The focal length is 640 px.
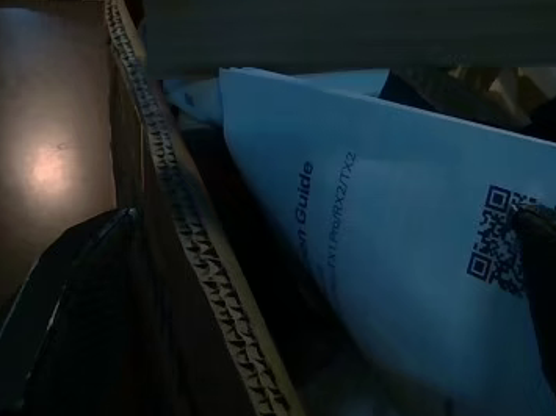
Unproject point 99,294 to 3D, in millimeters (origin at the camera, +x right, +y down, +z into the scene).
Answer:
(-25, 12, 90)

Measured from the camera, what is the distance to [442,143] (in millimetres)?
123

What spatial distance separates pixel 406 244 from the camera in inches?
5.19

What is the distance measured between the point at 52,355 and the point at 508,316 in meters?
0.077

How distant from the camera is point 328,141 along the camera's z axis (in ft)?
0.489

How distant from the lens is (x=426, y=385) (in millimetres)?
132

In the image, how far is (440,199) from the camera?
125 mm

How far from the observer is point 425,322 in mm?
129

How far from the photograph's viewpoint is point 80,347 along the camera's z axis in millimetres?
83

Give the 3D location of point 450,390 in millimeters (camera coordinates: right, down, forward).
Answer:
(33, 35, 127)

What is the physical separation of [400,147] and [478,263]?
2.9 cm

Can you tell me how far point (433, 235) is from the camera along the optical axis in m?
0.127

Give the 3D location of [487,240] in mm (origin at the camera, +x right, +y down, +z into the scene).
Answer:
(38, 6, 116)

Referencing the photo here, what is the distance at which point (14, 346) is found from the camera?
0.238ft
